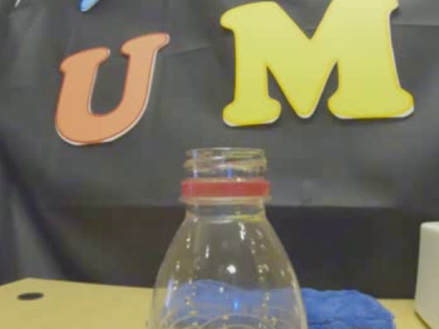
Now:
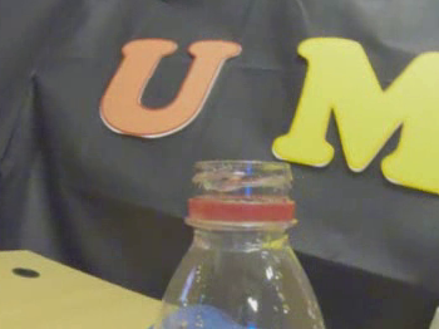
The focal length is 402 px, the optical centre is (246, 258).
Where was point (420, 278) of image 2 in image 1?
[397, 200]
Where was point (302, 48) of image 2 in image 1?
[224, 20]
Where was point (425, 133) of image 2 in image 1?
[360, 66]
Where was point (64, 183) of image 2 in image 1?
[44, 204]
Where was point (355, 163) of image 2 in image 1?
[303, 110]
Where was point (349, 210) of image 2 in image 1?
[310, 154]
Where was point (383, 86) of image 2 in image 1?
[308, 34]
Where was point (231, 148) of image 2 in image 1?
[188, 130]
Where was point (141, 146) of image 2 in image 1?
[103, 151]
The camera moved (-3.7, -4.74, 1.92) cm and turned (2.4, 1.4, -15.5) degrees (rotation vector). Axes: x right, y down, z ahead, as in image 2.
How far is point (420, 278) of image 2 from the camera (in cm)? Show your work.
Match in image 1: (397, 200)
Lens distortion: too large to triangulate
Depth: about 64.1 cm
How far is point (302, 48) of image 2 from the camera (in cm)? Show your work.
Match in image 1: (224, 20)
Lens distortion: too large to triangulate
Depth: about 77.2 cm
